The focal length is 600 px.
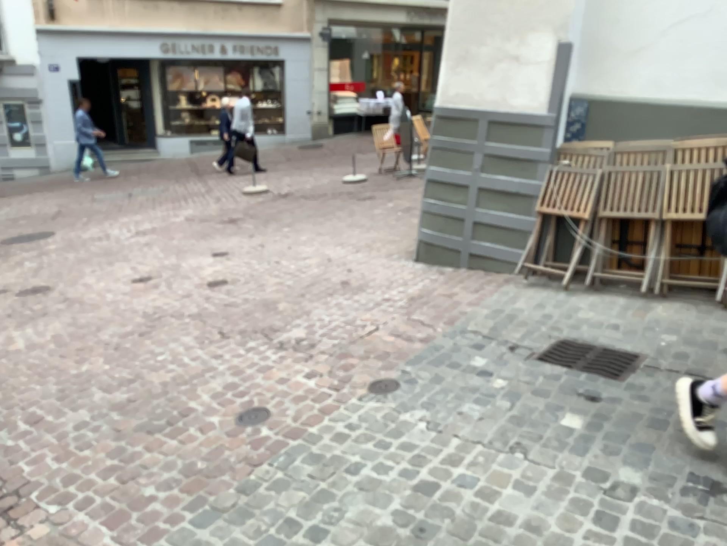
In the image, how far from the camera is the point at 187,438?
289cm

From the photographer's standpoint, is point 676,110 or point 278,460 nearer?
point 278,460

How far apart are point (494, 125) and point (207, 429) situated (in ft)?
10.6

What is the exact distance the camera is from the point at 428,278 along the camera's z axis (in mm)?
4934

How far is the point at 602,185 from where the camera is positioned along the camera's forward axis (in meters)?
4.27

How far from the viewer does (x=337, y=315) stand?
4.31m

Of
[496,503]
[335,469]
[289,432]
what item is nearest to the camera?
[496,503]

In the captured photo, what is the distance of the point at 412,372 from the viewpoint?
3326 millimetres

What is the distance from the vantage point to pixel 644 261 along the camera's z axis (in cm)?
427

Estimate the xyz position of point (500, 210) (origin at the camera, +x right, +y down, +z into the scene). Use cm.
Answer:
(115, -51, 486)

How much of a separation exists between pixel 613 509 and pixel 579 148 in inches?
115

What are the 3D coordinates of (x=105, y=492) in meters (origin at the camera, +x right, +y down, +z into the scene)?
(-1.06, 0.92, 2.53)

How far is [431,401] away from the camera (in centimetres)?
300

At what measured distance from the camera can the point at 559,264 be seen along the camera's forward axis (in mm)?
4508

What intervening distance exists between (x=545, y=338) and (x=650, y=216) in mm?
1215

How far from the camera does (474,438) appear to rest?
2.65m

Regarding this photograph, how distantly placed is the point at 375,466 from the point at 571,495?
774 millimetres

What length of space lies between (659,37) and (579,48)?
539 mm

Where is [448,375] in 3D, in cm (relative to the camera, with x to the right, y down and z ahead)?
(49, 55, 325)

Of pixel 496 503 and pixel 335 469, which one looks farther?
pixel 335 469

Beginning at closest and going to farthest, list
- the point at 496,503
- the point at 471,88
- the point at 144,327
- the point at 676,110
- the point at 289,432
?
the point at 496,503 < the point at 289,432 < the point at 676,110 < the point at 144,327 < the point at 471,88

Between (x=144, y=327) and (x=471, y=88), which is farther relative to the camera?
(x=471, y=88)

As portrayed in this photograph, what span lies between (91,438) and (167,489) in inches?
28.4
